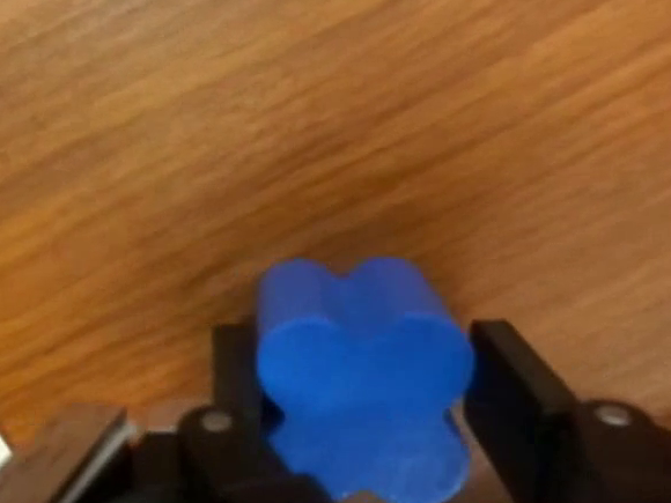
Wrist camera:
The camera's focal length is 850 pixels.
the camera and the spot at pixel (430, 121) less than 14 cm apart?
no
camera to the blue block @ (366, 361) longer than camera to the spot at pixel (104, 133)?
no
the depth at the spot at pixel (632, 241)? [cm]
19.1
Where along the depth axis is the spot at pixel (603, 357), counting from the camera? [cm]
19.7
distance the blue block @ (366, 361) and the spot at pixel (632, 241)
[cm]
7.5
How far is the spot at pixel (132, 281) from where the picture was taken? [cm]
18.3
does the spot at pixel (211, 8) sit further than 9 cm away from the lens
yes
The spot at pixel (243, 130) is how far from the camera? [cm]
17.7
